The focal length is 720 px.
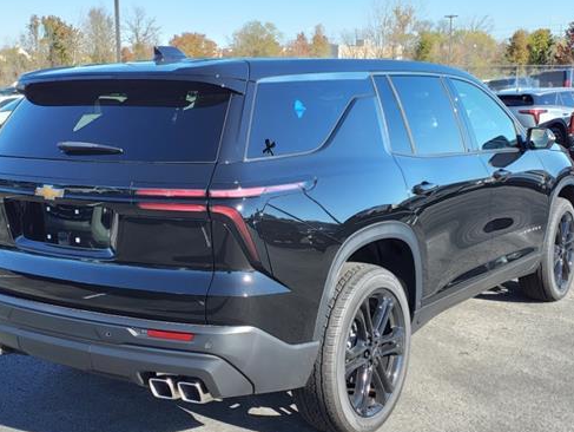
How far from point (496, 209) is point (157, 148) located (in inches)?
102

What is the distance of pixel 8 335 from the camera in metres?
3.30

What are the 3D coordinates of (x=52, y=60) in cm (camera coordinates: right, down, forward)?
(-1621, -1072, 4958)

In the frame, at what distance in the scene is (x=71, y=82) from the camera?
340 centimetres

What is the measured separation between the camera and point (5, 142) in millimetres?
3523

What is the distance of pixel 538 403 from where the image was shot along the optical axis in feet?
13.0

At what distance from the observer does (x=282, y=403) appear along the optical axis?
158 inches

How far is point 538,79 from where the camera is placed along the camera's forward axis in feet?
129

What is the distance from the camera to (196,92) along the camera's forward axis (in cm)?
308

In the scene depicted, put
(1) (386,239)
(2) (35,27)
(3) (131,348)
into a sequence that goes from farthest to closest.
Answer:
(2) (35,27)
(1) (386,239)
(3) (131,348)

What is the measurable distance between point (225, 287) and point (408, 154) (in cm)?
151

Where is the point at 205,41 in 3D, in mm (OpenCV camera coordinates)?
(-8471, -18091, 75233)

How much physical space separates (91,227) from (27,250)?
0.42 m

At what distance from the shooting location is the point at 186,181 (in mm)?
2881

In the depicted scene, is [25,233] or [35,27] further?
[35,27]

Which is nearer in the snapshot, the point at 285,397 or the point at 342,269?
the point at 342,269

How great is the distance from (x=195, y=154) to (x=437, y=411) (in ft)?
6.47

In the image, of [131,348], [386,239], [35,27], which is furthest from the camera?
[35,27]

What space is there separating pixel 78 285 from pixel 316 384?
1151mm

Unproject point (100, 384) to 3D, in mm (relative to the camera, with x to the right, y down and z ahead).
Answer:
(-1122, 1013, 4315)

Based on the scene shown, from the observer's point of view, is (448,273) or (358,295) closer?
(358,295)

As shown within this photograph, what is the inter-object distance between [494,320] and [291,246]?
9.31 feet

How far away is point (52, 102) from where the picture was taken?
11.4 feet
